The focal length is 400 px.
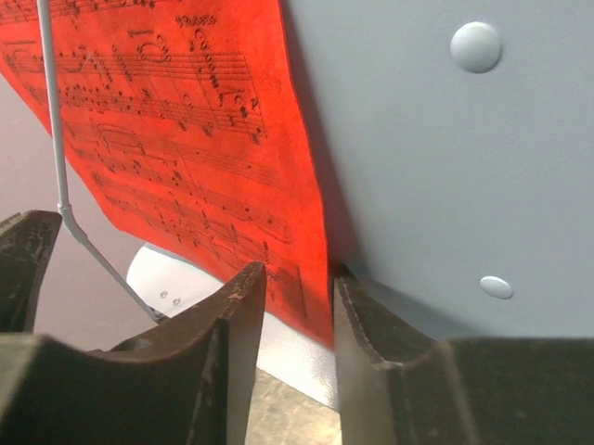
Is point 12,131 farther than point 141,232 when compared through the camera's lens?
Yes

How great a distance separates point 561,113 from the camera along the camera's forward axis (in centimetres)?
6.5

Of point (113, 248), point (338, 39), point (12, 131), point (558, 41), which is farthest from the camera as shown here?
point (113, 248)

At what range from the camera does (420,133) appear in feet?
0.278

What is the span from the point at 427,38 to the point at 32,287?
5.96 inches

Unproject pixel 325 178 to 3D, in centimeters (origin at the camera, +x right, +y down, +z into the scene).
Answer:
(0.8, -1.2, 11.2)

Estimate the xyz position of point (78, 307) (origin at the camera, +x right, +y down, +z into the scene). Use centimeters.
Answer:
(-35.0, 13.6, 65.5)

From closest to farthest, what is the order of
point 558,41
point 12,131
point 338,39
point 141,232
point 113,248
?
point 558,41 → point 338,39 → point 141,232 → point 12,131 → point 113,248

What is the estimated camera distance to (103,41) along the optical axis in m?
0.134

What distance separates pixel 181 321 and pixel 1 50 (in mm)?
187

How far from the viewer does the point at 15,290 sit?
0.141 m

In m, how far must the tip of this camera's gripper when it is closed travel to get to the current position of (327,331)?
0.028

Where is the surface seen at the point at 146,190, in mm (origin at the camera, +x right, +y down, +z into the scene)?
(-72, -15, 195)

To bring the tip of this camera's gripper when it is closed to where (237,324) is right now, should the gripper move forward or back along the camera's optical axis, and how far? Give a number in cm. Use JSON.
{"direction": "back", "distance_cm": 5.5}

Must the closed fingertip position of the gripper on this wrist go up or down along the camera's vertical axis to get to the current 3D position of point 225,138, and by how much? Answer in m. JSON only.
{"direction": "up", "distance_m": 0.044}

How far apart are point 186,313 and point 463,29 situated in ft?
0.268

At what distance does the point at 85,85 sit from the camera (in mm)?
160

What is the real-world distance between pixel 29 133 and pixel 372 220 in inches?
23.85

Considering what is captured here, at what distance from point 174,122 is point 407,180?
0.276 feet

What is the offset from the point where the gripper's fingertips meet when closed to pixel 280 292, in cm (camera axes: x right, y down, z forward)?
(-0.6, 1.1, 1.5)

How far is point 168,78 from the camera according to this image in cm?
12.3

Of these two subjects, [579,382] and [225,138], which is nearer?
[579,382]

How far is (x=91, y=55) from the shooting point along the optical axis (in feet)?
0.471

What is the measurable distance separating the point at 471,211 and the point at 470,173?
0.010 metres

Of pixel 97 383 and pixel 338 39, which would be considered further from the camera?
pixel 338 39

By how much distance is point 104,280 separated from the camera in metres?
0.683

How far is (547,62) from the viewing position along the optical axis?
6.2 cm
